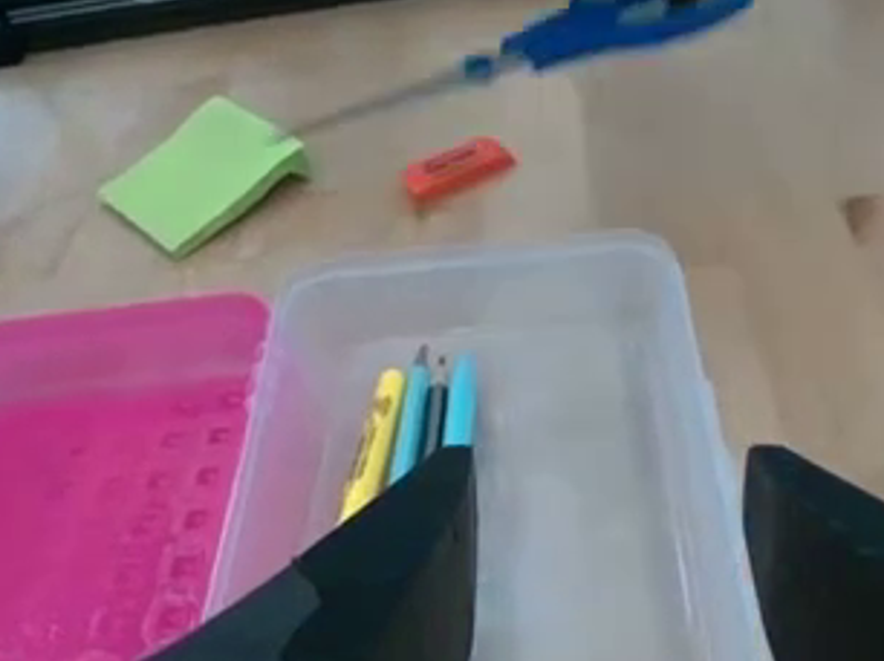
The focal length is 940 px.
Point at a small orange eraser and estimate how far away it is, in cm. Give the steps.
Location: (443, 174)
Edges: (409, 187), (502, 150)
Span in the image = sqrt((502 - 409)^2 + (187 - 150)^2) = 100 px
True span ≈ 4.5 cm
Depth = focal length * true span / span in the image = 940 * 4.5 / 100 = 42.3 cm
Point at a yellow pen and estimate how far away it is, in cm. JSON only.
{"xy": [385, 408], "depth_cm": 30.2}
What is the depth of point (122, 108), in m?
0.505
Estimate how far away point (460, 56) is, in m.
0.497
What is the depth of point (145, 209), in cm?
41.6
